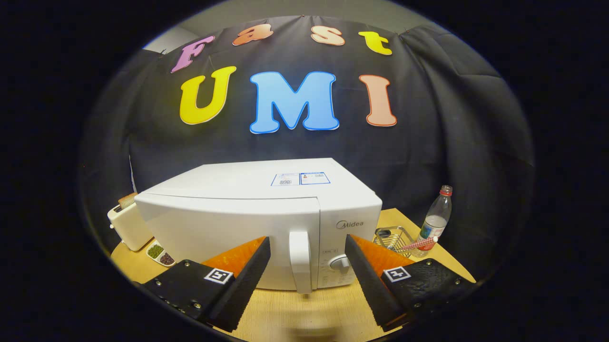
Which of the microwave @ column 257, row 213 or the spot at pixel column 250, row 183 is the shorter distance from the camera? The closer one is the microwave @ column 257, row 213.
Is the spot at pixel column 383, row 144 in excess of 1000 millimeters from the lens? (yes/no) No
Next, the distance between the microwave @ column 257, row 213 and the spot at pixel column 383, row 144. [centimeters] Estimated: 60.8 centimeters.
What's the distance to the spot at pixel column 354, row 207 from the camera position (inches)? 5.7 inches, roughly.
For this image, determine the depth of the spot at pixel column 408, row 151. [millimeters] Approximately 588 millimeters.
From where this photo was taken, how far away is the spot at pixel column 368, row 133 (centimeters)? Estimated at 58.2 centimeters.
